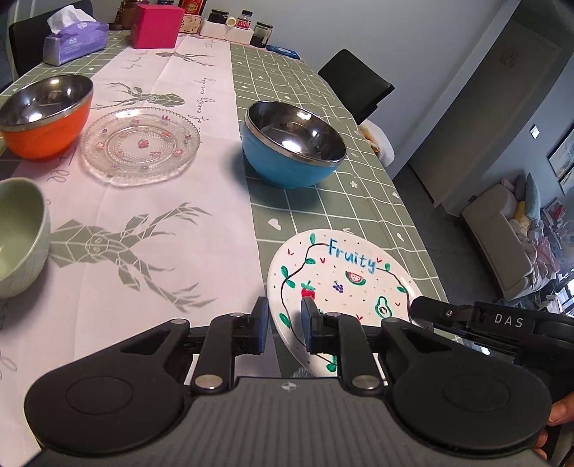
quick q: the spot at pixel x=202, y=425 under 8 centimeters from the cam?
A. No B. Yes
B
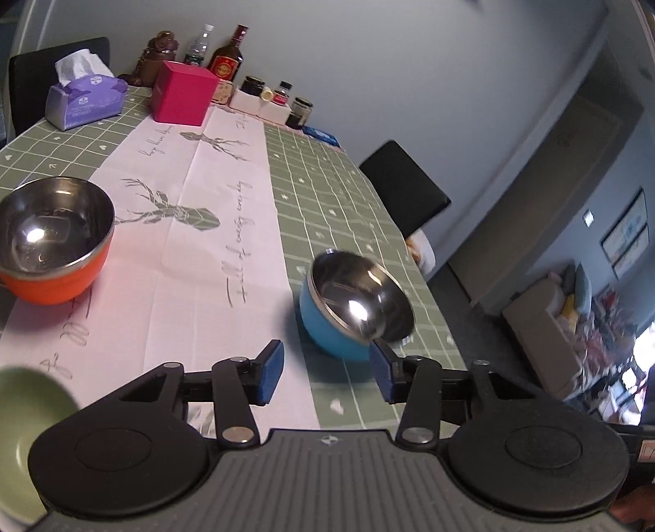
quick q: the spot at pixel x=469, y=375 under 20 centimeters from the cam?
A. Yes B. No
A
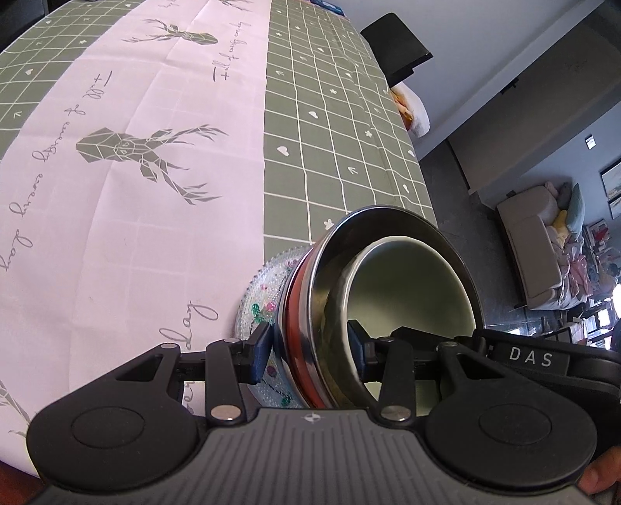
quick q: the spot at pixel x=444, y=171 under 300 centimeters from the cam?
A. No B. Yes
B
